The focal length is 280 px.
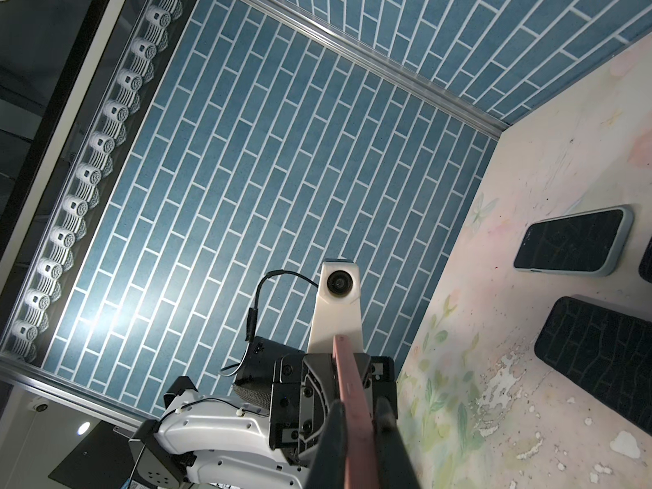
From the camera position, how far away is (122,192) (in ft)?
2.45

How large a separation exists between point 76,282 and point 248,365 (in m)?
0.71

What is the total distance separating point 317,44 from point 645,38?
0.63 meters

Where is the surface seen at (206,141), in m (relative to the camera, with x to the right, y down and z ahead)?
(-0.291, -0.238, 0.740)

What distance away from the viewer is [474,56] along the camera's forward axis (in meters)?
0.56

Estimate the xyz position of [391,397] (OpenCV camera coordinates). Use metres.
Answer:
(0.053, 0.115, 0.213)

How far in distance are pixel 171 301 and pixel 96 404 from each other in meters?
0.29

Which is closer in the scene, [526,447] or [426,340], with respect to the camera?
[526,447]

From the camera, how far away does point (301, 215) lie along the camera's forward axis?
2.407ft

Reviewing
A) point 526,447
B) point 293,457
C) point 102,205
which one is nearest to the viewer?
point 293,457

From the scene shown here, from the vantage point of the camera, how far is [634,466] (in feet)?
0.58

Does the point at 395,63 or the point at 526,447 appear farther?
the point at 395,63

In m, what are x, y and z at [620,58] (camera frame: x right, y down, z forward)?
(0.427, -0.254, 0.365)

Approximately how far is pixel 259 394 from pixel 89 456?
82.0 centimetres

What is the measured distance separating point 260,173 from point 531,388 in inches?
26.77

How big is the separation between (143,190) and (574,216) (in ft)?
2.86

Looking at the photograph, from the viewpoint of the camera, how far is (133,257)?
0.75 m

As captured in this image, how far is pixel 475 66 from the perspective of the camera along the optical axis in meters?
0.58

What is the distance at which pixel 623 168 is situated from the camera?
29.1cm

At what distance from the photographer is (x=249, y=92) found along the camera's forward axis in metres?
0.74

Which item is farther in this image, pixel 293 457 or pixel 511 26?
pixel 511 26

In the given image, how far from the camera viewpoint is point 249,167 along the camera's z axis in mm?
736

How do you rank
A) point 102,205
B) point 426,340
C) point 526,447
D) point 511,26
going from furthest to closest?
point 102,205
point 426,340
point 511,26
point 526,447
